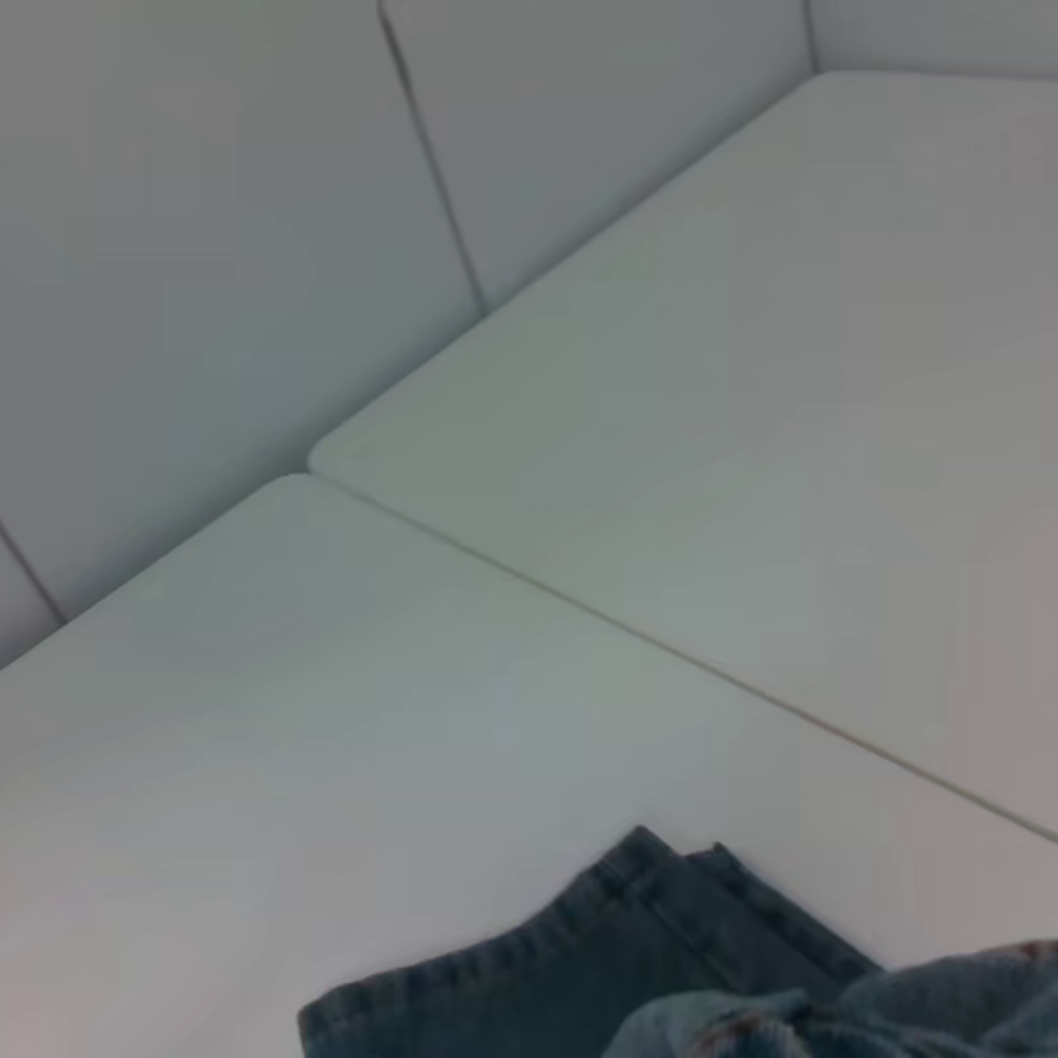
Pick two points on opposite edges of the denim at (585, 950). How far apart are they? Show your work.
Physical span ≈ 20.2 cm
Opposite edges: (300, 1022), (785, 901)
Span in pixels = √((785 − 300)² + (1022 − 901)²) = 500 px
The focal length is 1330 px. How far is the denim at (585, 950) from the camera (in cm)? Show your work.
Depth = focal length × physical span / span in pixels = 1330 × 20.2 / 500 = 53.7 cm
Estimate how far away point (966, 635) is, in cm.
59.3
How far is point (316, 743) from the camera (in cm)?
69.4
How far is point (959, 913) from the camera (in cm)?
49.4
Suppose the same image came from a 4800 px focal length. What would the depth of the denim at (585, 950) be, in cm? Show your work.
Depth = focal length × physical span / span in pixels = 4800 × 20.2 / 500 = 193.9 cm
